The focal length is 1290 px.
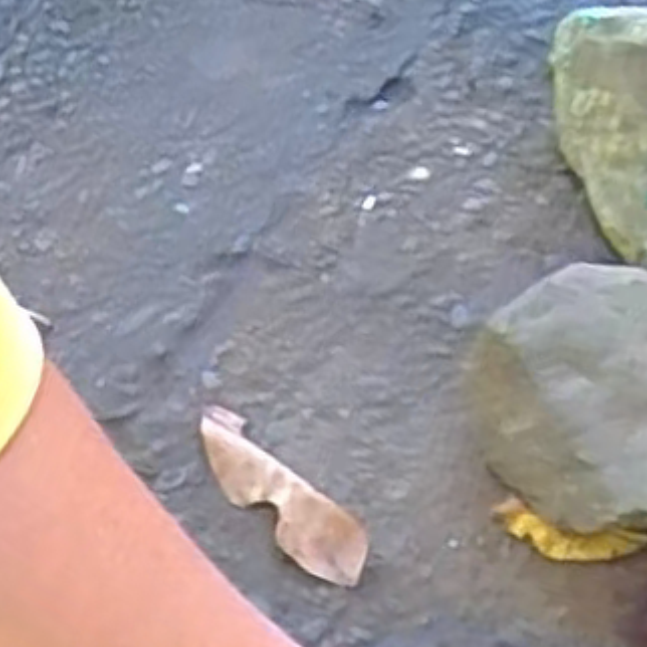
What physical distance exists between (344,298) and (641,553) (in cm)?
22.5

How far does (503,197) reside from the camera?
848 mm

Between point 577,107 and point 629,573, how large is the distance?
28.8 cm

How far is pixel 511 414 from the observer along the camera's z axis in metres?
0.699

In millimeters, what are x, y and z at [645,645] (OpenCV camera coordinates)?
(165, 167, 688)

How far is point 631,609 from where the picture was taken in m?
0.700

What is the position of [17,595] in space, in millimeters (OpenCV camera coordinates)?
(-46, 41, 187)

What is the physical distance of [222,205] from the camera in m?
0.827

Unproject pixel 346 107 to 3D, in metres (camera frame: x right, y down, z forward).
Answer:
(0.014, -0.147, 0.885)

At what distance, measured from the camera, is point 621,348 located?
2.330ft

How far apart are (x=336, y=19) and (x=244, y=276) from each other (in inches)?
9.28

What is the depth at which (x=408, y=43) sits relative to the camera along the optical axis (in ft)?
3.000

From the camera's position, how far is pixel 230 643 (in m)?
0.213

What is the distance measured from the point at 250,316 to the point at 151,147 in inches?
5.95

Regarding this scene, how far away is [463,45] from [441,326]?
0.235 metres

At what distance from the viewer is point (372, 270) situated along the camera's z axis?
0.808 meters

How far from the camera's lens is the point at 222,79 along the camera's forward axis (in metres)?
0.893
